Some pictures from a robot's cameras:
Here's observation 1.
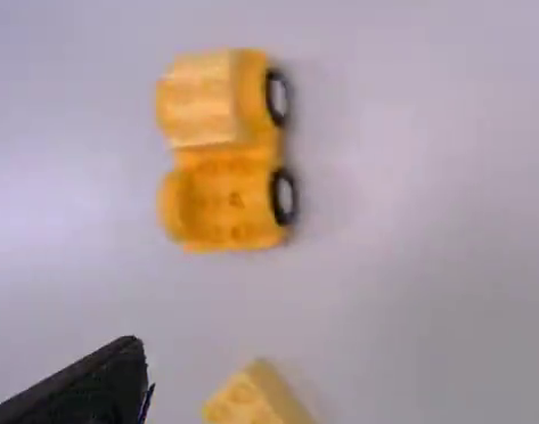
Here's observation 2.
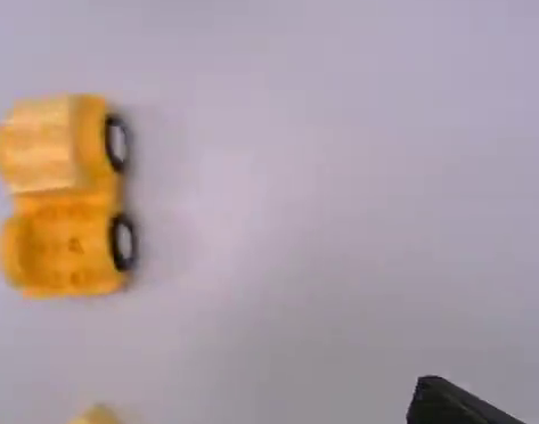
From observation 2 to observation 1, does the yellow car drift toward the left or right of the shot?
Right

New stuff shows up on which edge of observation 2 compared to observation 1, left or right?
Right

